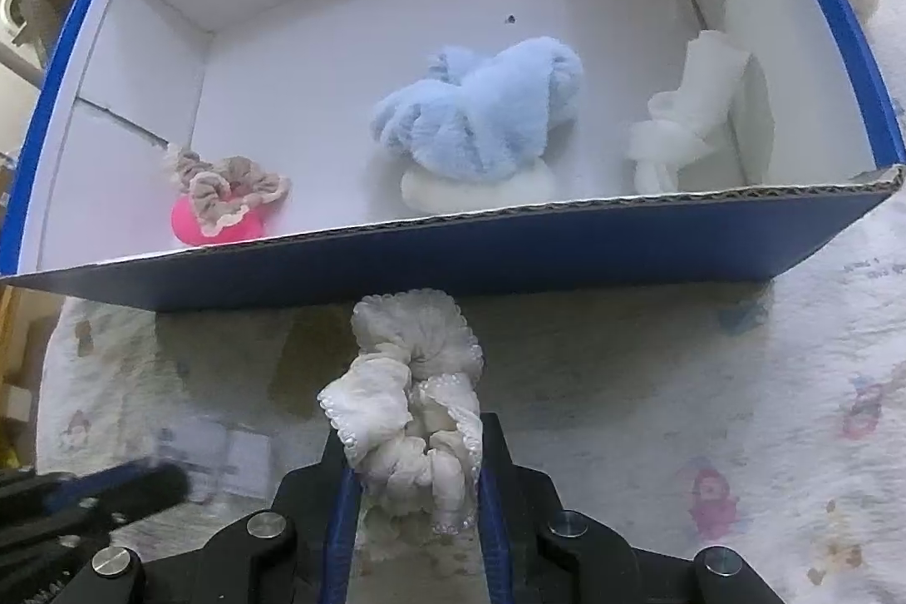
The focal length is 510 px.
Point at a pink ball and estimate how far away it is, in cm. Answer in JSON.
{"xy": [188, 231], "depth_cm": 24.6}
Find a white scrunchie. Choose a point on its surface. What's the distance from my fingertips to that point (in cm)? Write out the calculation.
Where the fingertips would meet: at (421, 441), depth ≈ 12.9 cm
White scrunchie: at (405, 415), depth ≈ 10.8 cm
Forward = object depth - fingertip depth = 10.8 - 12.9 = -2.1 cm
Right of the fingertips ≈ -0.4 cm
Down from the fingertips ≈ -1.2 cm
Straight-line distance = √(forward² + right² + down²) = √((-2.1)² + (-0.4)² + (-1.2)²) = 2.5 cm
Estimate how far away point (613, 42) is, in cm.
20.7
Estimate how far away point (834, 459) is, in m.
0.133
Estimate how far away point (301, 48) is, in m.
0.290
